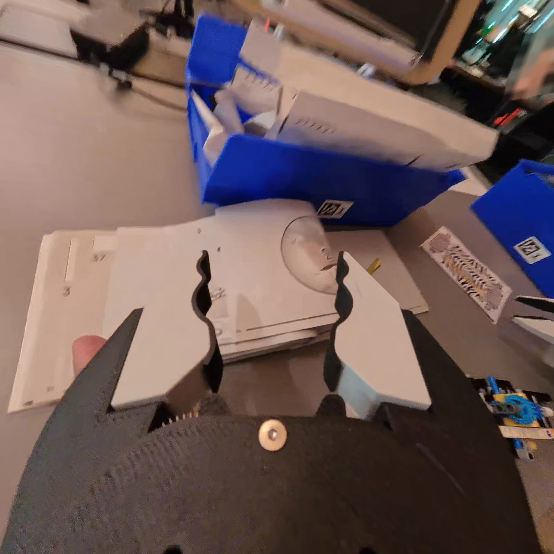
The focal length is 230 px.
Has pixel <187, 177> got more than 57 cm of space between it and the camera? Answer yes or no.
No
Tell me the distance between the camera and pixel <27, 52>. A rough figure will do.
That's 28 cm.
Pixel <441, 16> closer than 70 cm to the lens? Answer yes or no.
Yes
